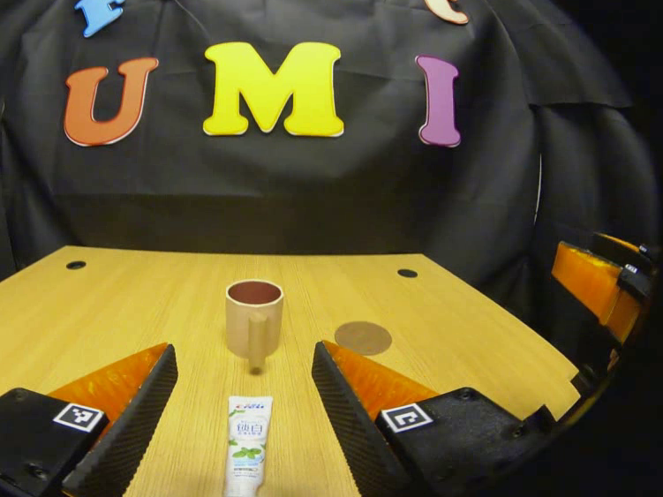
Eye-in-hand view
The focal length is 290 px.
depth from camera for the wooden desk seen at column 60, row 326 ~0.275 metres
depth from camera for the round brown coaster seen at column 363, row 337 ~0.425 metres
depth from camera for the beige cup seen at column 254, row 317 ~0.305 metres
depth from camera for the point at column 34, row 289 ~0.326 metres
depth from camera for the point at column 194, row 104 ~0.540 metres
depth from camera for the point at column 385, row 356 ~0.386 metres
